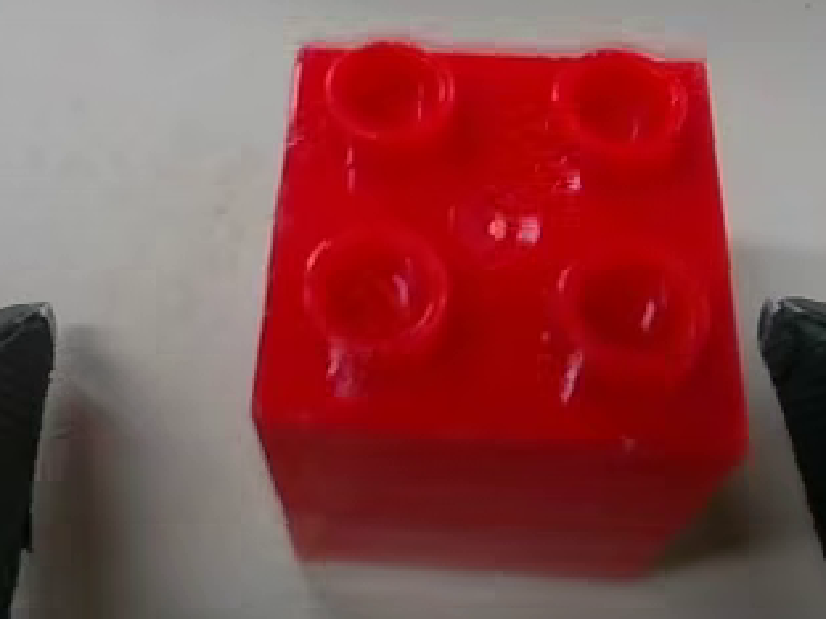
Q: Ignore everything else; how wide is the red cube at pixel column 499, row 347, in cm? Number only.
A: 3.4
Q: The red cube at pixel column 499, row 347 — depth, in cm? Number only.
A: 7.6
